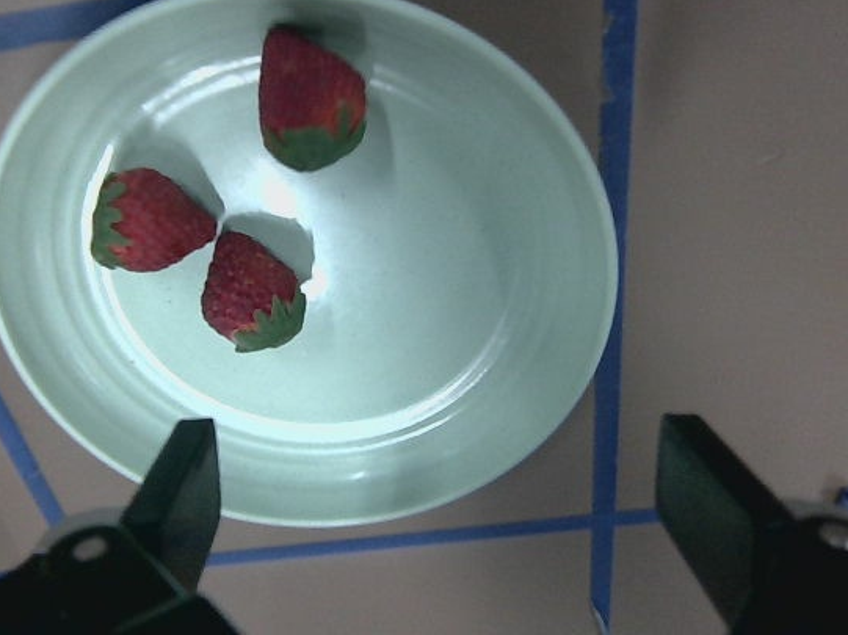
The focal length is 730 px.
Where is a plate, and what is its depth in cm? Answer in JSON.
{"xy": [453, 246], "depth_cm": 23.7}
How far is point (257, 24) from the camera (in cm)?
19.4
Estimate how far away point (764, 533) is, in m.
0.106
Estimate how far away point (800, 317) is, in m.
0.260
